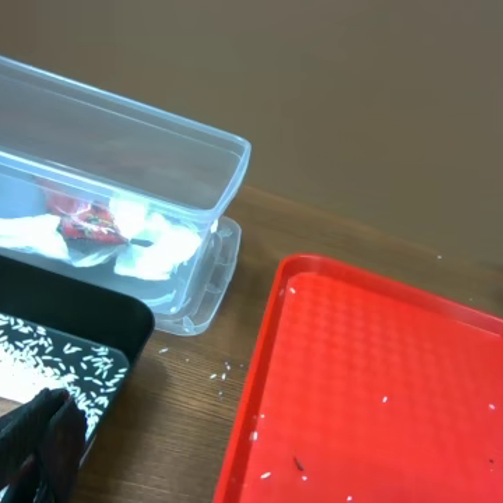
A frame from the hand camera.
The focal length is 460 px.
> Looking down the gripper's axis, how far ahead of the tips is the black tray at <119, 315>, in millimetres? Number only.
180
> Need the left-right offset of the red-and-white wrapper at <92, 222> wrt the fingertips. (Unit: millimetres)
141 to the left
> The flat red tray at <397, 365>: left or right of the hand?
right
> quick check: the black tray at <119, 315> left or right of the tool tip
left
> how far do the fingers have to go forward to get to the red-and-white wrapper at <92, 222>
(Unit: millimetres) Number only.
213
> Along the approach direction, how far must the gripper still advance to reach the flat red tray at <397, 365>, in millimetres? Number only.
239
